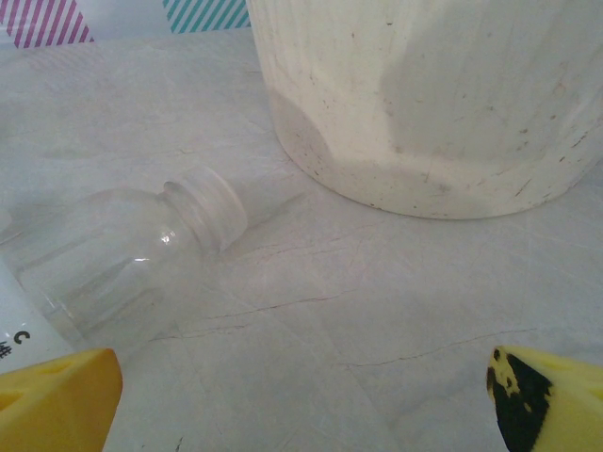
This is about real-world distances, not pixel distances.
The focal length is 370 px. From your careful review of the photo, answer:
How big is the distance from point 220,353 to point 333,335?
0.050m

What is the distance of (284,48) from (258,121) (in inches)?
4.49

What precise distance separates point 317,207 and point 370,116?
7.2cm

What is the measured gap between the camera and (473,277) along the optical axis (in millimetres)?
178

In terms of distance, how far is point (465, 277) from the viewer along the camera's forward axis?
7.03 inches

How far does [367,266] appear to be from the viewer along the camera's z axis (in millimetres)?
186

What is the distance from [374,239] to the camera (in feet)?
0.644

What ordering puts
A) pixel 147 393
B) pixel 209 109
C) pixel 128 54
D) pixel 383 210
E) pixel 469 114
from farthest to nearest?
pixel 128 54 > pixel 209 109 > pixel 383 210 > pixel 147 393 > pixel 469 114

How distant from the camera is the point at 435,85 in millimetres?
130

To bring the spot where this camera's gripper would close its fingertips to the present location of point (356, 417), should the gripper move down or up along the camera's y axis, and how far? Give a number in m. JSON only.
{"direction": "down", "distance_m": 0.039}

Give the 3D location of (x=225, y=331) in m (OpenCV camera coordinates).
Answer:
(-0.033, 0.048, 0.170)

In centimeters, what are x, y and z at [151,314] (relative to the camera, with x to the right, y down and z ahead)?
(-7.0, 4.2, 17.8)

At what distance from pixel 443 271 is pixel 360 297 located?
0.044 meters

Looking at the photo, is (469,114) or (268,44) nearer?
(469,114)

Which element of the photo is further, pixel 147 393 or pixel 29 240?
pixel 29 240

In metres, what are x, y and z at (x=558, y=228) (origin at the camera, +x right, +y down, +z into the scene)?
(0.137, 0.001, 0.193)

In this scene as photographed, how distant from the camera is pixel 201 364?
16.1 cm

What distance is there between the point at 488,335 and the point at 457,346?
0.015 m

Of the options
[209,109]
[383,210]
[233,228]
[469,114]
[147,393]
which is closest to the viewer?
[469,114]

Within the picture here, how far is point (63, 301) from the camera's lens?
0.131 meters

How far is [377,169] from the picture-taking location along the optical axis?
6.90 inches

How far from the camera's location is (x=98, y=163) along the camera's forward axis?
255mm

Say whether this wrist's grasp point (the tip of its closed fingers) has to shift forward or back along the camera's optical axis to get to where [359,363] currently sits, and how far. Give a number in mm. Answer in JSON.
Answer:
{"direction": "forward", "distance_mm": 64}

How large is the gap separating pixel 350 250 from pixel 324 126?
6.4 centimetres

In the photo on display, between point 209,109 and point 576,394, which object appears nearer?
point 576,394

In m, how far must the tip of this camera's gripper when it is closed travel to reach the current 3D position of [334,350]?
0.072

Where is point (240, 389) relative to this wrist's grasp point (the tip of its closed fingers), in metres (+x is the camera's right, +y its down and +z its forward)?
(-0.025, 0.032, 0.061)
